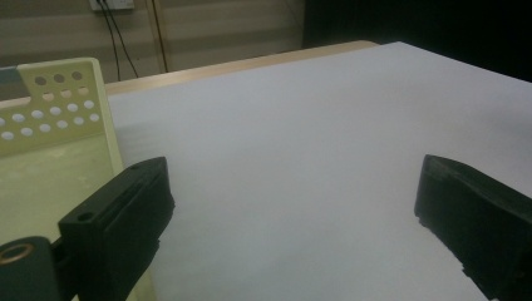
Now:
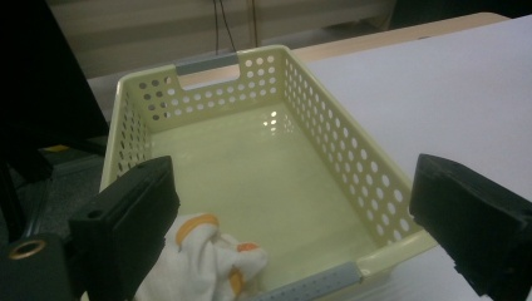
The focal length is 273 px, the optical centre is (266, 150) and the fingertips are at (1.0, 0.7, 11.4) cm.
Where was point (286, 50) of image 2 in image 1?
[93, 63]
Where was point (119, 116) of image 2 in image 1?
out of view
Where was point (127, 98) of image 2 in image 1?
out of view
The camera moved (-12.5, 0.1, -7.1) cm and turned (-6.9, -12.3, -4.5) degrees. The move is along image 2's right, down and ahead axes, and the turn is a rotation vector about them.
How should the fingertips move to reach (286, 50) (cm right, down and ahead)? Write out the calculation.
In image 1: (93, 63)
Lens distortion: small
Corrected for the turn = (93, 63) rotated by (6.9, 12.3, 4.5) degrees = (168, 26)
Shift in x = 168 - 286 = -118 px
Pixels from centre = 168 - 266 = -98 px
Depth = (focal length * move right - pixels from centre * move ahead) / shift = (273 * (-12.5) - (-98) * (-7.1)) / (-118) = (-3412.5 - 695.8) / (-118) = -4108.3 / (-118) = 34.8 cm
Right of the camera = (x - centre x) * depth / focal length = (286 - 266) * 34.8 / 273 = 2.5 cm
Down from the camera = (y - centre y) * depth / focal length = (50 - 150) * 34.8 / 273 = -12.7 cm
Offset = (right, down, depth) - fingertips = (2.5, -12.7, 34.8) - (1.0, 0.7, 11.4) = (1.5, -13.4, 23.4) cm
Would the fingertips close on that exact spot? no
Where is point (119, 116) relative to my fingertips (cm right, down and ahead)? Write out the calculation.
In image 1: out of view, so can't triangulate
Depth by eye ≈ 26.8 cm
Right of the camera = (x - centre x) * depth / focal length = (119 - 266) * 26.8 / 273 = -14.4 cm
Down from the camera = (y - centre y) * depth / focal length = (116 - 150) * 26.8 / 273 = -3.3 cm
Offset = (right, down, depth) - fingertips = (-14.4, -3.3, 26.8) - (1.0, 0.7, 11.4) = (-15.4, -4.0, 15.4) cm
Would the fingertips close on that exact spot? no
